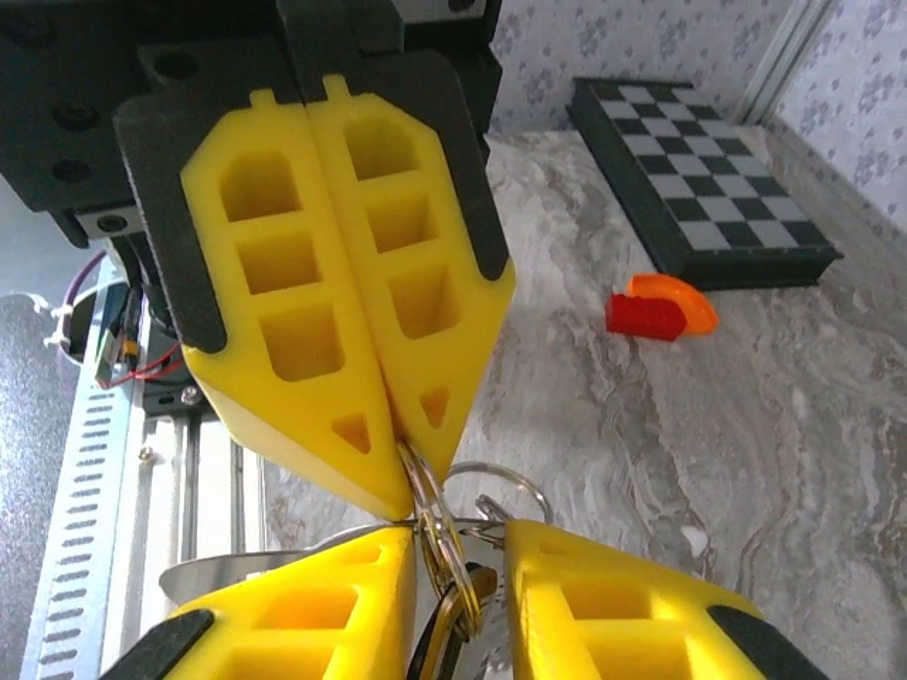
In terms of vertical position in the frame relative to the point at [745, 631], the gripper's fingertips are further up.
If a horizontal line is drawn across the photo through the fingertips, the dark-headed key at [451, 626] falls below it.
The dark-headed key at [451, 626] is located 12 mm from the end effector's fingertips.
